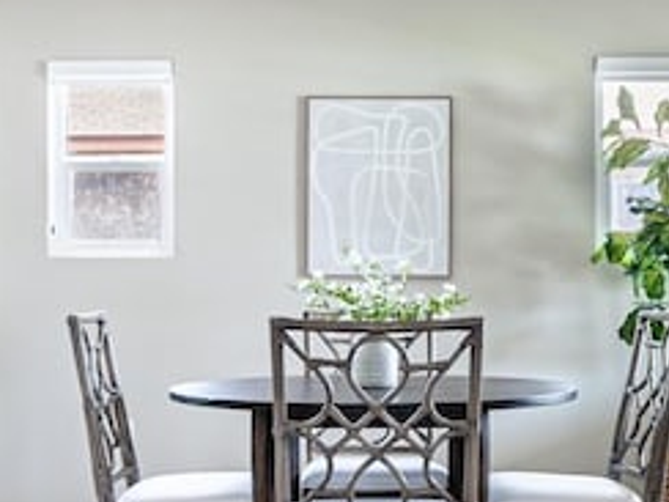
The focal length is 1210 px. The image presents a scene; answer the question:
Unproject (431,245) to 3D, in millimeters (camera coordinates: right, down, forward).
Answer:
(413, -22, 5112)

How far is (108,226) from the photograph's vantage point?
5.27m

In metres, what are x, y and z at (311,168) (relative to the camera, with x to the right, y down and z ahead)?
(-0.10, -0.35, 5.15)

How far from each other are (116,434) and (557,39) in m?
2.69

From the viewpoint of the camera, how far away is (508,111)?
514 cm

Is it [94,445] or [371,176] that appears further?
[371,176]

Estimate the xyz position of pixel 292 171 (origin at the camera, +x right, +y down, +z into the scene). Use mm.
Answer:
(-177, -336, 5177)

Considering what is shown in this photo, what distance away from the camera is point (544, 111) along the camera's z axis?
5134 millimetres

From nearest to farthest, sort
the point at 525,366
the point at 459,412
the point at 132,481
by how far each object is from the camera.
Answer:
the point at 459,412 → the point at 132,481 → the point at 525,366

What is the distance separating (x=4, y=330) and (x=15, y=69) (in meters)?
1.11

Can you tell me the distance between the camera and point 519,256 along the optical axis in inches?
201

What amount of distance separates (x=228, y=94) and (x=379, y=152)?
2.26ft

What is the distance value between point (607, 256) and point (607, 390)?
686 millimetres

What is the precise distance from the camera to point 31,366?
5.21 m

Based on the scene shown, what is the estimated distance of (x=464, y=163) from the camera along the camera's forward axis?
5137 mm

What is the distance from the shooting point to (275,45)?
5.21m

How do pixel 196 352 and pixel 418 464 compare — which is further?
pixel 196 352

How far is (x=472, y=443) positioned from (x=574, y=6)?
290 cm

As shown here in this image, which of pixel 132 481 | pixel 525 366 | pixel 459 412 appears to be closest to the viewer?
pixel 459 412

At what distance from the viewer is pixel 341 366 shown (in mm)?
2731

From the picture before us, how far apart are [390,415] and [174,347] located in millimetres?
2485

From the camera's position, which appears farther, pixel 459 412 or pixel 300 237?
pixel 300 237

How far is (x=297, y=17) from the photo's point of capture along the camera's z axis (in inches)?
205
